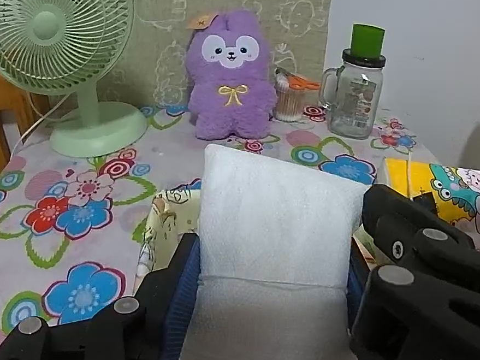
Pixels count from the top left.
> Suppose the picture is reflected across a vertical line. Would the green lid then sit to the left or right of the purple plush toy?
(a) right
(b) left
(b) left
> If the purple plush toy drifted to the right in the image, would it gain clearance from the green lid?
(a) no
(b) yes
(a) no
